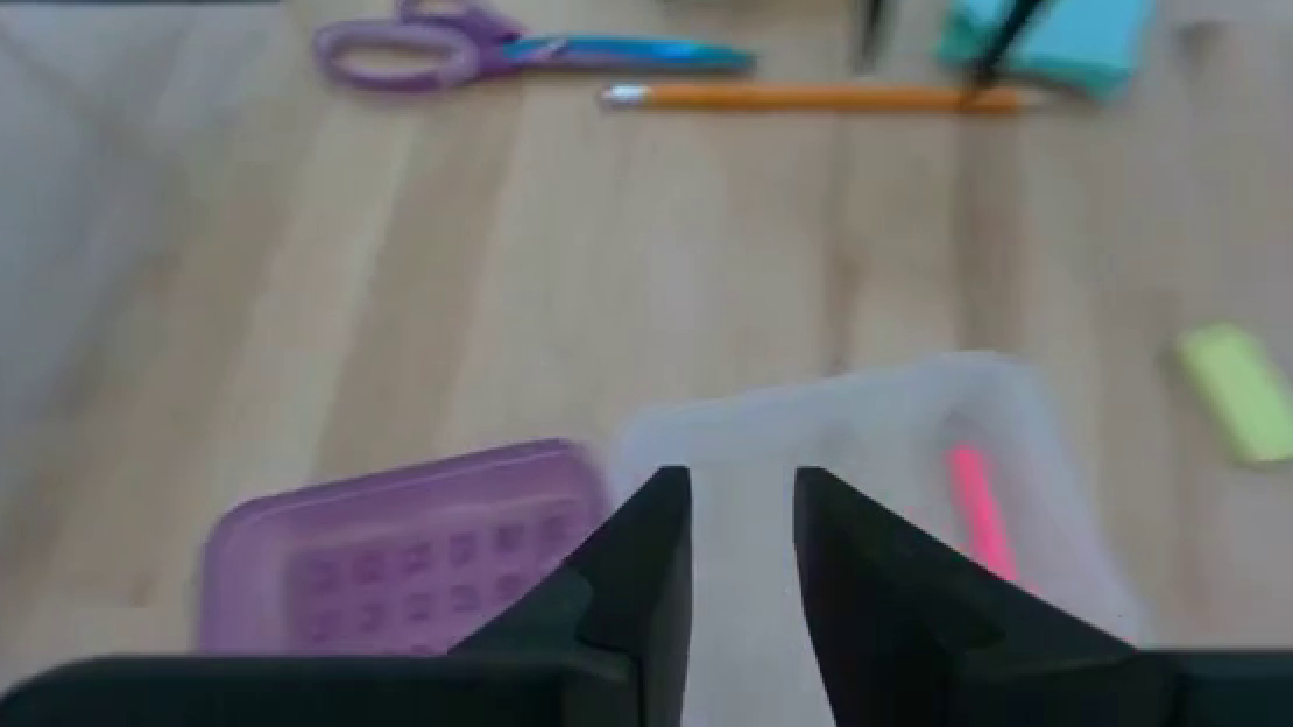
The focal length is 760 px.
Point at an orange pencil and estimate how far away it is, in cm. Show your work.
Location: (674, 96)
Opposite edges: (602, 94), (1044, 99)
Apparent span = sqrt((1044 - 602)^2 + (99 - 94)^2) = 442 px
True span ≈ 18.9 cm
Distance from the camera = focal length * true span / apparent span = 760 * 18.9 / 442 = 32.5 cm
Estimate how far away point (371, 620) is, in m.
0.249
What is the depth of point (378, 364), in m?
0.294
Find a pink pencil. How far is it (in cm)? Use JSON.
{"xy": [963, 457], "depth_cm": 25.6}
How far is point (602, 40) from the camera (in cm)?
33.9
